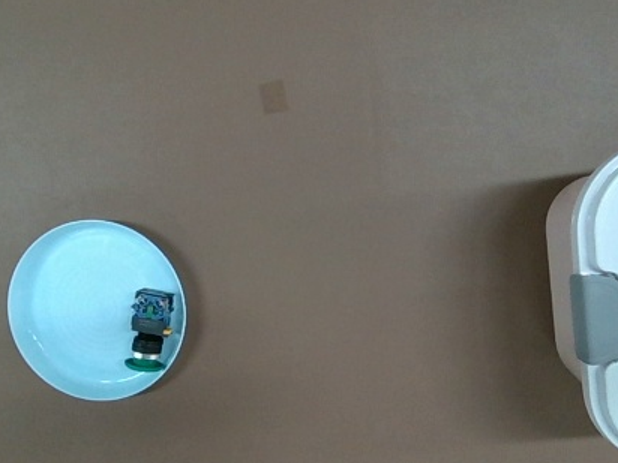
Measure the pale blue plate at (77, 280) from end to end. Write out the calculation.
True size ≈ 18.1 cm
Endpoints: (96, 221), (96, 399)
Size in the image = 399 - 221 = 178 px
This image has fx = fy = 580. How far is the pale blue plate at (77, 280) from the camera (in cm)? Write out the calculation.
Distance = focal length × true size / size in the image = 580 × 18.1 / 178 = 59.0 cm
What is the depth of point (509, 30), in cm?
53.3
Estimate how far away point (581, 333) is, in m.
0.414
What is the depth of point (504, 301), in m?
0.560
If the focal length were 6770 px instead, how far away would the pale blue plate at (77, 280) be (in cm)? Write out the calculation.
Distance = focal length × true size / size in the image = 6770 × 18.1 / 178 = 688.4 cm
